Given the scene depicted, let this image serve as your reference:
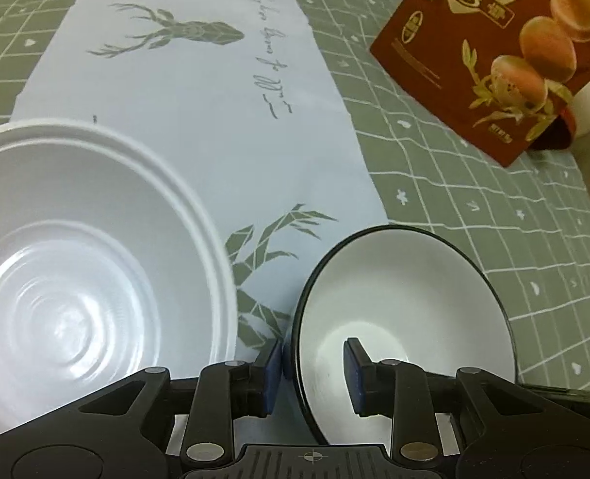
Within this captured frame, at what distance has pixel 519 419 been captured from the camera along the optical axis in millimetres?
60

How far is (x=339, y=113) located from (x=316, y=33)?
0.163 metres

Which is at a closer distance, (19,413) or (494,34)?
(19,413)

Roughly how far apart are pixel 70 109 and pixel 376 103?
297 millimetres

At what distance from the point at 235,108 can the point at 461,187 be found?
236 mm

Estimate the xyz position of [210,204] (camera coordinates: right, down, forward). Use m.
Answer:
(-0.055, -0.023, 0.231)

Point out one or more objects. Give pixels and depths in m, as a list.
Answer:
- table (480,190): 0.358 m
- ribbed bowl (62,268): 0.160 m
- snack pouch (519,36): 0.313 m
- rimmed bowl (403,322): 0.202 m

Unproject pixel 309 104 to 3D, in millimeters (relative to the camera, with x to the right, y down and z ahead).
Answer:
(12, -126, 320)

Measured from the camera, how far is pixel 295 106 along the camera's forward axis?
31.2 cm

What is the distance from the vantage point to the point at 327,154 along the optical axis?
0.292m

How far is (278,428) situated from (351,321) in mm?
71

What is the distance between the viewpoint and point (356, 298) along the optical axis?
0.196 metres

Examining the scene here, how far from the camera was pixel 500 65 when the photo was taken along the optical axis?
1.127 feet

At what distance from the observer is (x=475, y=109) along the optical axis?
0.387m

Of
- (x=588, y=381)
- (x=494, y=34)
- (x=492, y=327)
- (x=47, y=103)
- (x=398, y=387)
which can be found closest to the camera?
(x=398, y=387)

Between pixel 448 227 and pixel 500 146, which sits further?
pixel 500 146

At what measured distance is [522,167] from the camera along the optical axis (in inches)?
17.33

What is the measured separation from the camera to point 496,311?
18.1 centimetres
